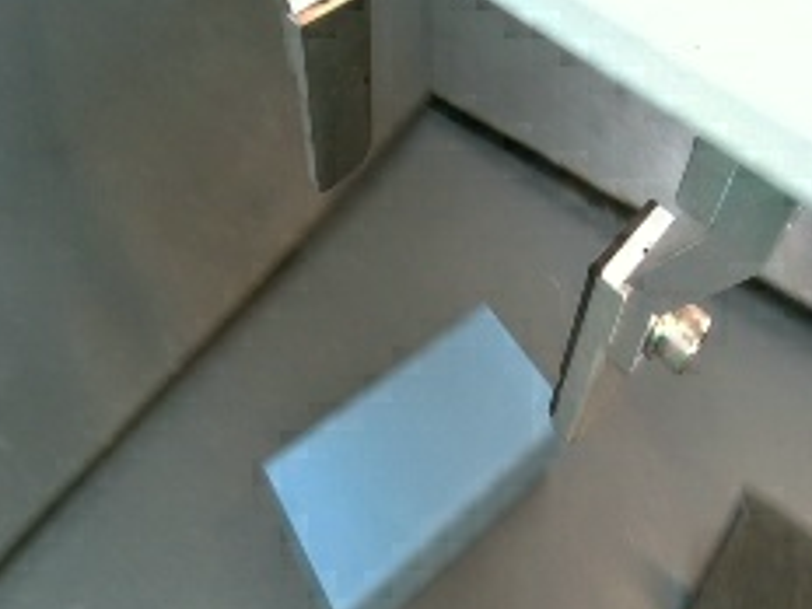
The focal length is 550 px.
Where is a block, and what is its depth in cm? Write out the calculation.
Pixel: (390, 488)
Edges: (303, 560), (544, 380)
Size in pixels = √((544 − 303)² + (560 − 380)²) = 301 px
True size ≈ 10.0 cm
Depth = focal length × true size ÷ size in pixels = 550 × 10.0 ÷ 301 = 18.3 cm
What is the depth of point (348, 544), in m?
0.17
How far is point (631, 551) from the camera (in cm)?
21.2
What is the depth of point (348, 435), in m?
0.19
